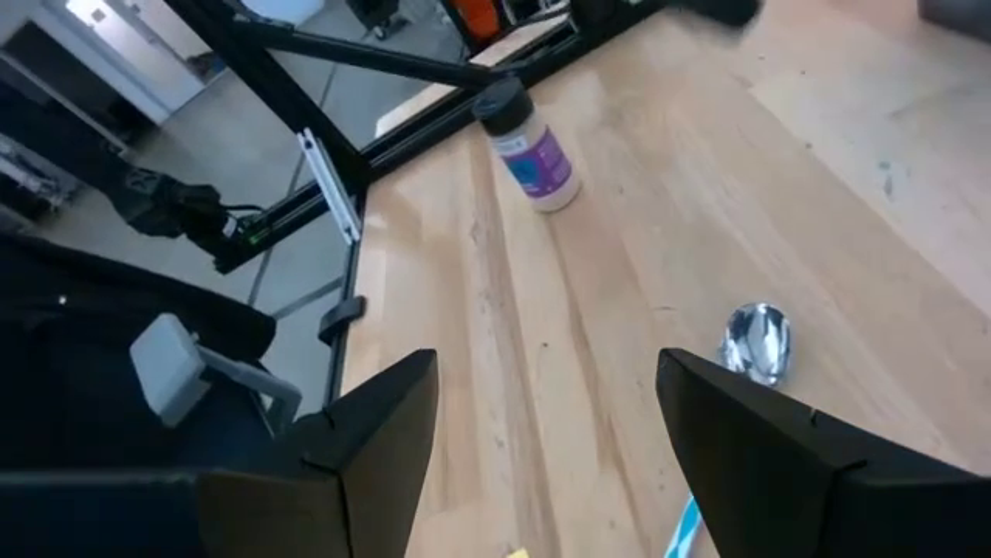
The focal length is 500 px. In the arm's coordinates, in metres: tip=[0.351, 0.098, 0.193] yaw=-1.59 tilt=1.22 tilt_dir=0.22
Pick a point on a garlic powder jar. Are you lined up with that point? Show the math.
Garlic powder jar: pixel (528, 148)
Where the gripper would land if lowered straight down: below the image
Gap right in the image ≈ -0.050 m
Gap up in the image ≈ 0.294 m
Image right, in the arm's axes = (cos(yaw), sin(yaw)) = (cos(-1.59), sin(-1.59)) = (-0.019, -1.000)
Image up, in the arm's axes = (-sin(yaw), cos(yaw)) = (1.000, -0.019)
Move = gap right × image right + gap up × image up = -0.050 × (-0.019, -1.000) + 0.294 × (1.000, -0.019) = (0.295, 0.044) m
Goal = tip + move = (0.351, 0.098) + (0.295, 0.044) = (0.646, 0.142) m
Distance to move = √(0.295² + 0.044²) = 0.298 m
Lined up (within 0.02 m)? 0.298 ≥ 0.02, so no
